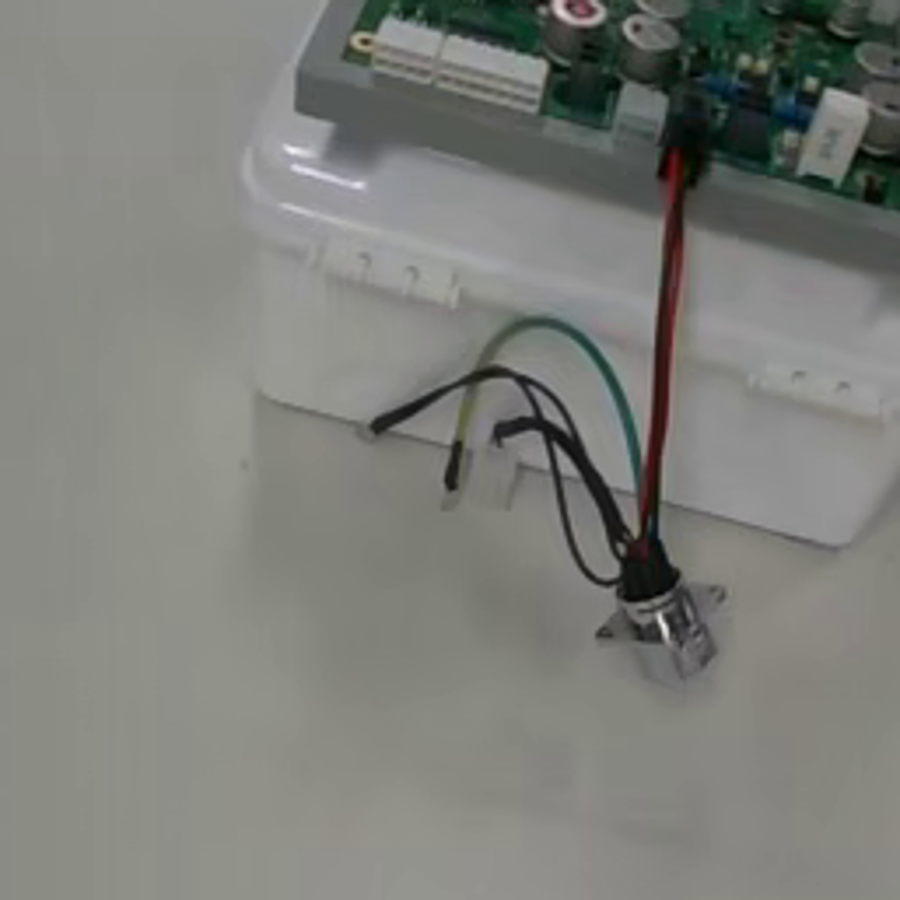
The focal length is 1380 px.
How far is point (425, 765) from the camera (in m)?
0.440
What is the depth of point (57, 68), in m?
0.591
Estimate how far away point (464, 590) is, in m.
0.482
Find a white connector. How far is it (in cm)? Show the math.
Position in the image: (460, 68)
Edges: (439, 59), (544, 87)
Span in pixels = sqrt((544 - 439)**2 + (87 - 59)**2) = 109 px
Actual span ~ 3.2 cm
Distance = focal length * actual span / span in pixels = 1380 * 3.2 / 109 = 40.5 cm
